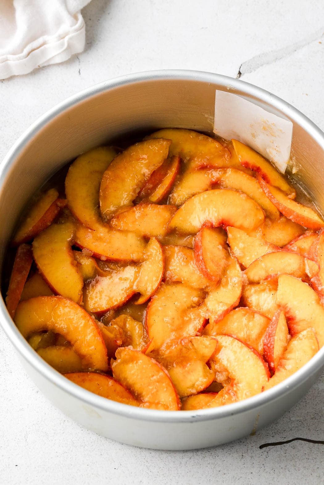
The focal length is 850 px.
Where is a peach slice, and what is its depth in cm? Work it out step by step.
Position in the image: (218, 212)
Endpoints: (171, 219), (260, 208)
Span in pixels = √((260 − 171)² + (219 − 208)²) = 90 px
Real span ≈ 6.0 cm
Depth = focal length × real span / span in pixels = 850 × 6.0 / 90 = 56.7 cm
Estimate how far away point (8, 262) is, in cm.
57.1
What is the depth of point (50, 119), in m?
0.55
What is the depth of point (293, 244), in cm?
56.5
